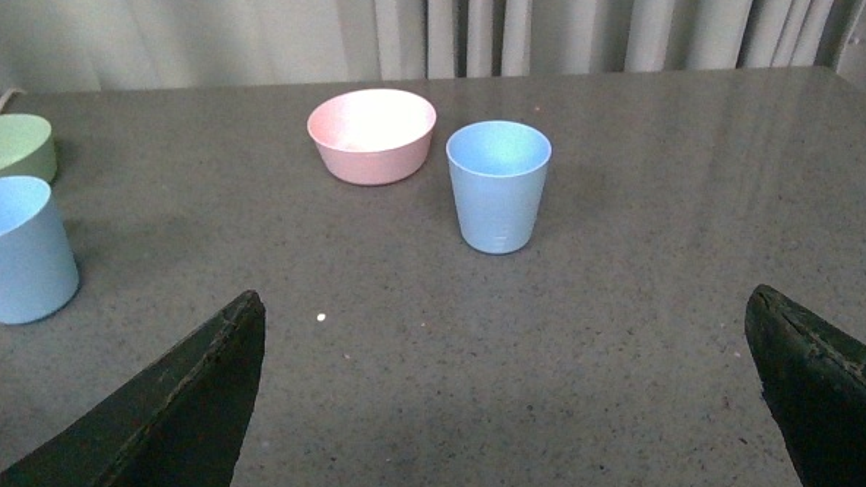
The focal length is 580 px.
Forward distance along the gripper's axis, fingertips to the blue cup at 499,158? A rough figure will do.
0.33 meters in the pointing direction.

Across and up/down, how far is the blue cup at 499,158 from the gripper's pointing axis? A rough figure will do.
It's 0.03 meters right and 0.15 meters down in the gripper's frame.

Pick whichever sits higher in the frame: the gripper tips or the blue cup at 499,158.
In the frame, the blue cup at 499,158 appears higher than the gripper tips.

